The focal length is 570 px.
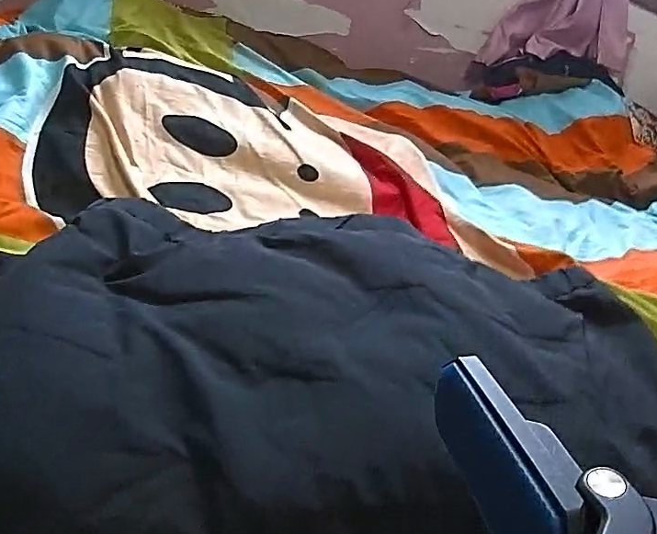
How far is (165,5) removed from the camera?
3.905 ft

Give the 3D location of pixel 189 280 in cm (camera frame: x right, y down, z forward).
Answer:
(-8.1, 0.9, 32.3)

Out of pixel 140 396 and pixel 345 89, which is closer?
pixel 140 396

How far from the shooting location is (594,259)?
0.806 metres

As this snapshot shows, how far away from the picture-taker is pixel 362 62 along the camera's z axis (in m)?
1.451

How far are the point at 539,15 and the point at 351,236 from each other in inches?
52.08

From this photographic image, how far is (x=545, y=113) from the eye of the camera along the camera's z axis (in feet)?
4.144

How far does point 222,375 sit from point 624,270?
2.241 ft

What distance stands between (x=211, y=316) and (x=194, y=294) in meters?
0.025

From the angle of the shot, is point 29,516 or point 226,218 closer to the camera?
point 29,516

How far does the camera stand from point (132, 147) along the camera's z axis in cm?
67.6

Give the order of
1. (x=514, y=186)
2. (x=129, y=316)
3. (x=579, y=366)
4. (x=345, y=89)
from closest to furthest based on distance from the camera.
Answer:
(x=129, y=316) → (x=579, y=366) → (x=514, y=186) → (x=345, y=89)

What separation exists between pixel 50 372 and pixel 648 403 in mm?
398

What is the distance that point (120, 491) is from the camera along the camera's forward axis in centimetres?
20.6

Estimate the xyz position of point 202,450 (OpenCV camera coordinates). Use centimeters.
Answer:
(-5.1, 8.0, 22.9)

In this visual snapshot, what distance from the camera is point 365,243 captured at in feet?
1.246

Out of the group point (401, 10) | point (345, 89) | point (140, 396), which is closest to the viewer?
point (140, 396)

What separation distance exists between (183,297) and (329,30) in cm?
127.1

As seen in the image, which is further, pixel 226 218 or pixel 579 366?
pixel 226 218

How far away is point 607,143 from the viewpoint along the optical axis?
1207mm

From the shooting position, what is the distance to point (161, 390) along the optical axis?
24.7cm

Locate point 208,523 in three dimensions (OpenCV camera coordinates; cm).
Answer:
(-4.4, 10.6, 20.9)

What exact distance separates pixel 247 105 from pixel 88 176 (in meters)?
0.296
